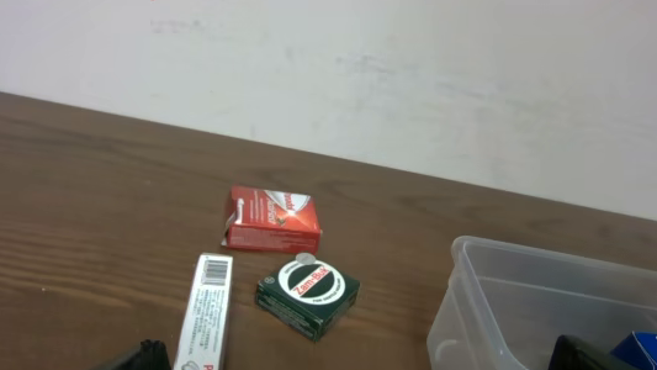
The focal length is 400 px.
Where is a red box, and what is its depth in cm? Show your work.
Pixel: (271, 217)
Edge pixels: (228, 215), (320, 227)
Span in the image = sqrt((320 - 228)^2 + (227 - 215)^2) = 93 px
Real span ≈ 8.8 cm
Depth = focal length * real span / span in the image = 400 * 8.8 / 93 = 37.8 cm
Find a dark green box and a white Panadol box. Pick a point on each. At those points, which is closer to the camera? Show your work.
Dark green box: pixel (307, 294), depth ≈ 31.9 cm
White Panadol box: pixel (201, 345), depth ≈ 22.5 cm
Compare the depths: 22.5 < 31.9
Answer: white Panadol box
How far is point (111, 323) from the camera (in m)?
0.283
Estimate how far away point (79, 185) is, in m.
0.408
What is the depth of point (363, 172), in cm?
59.7
